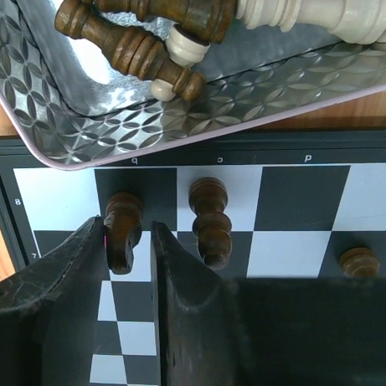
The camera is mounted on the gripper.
**Question:** Compared with the jaws, is the board at (375, 194) on the left or the right?
**Answer:** right

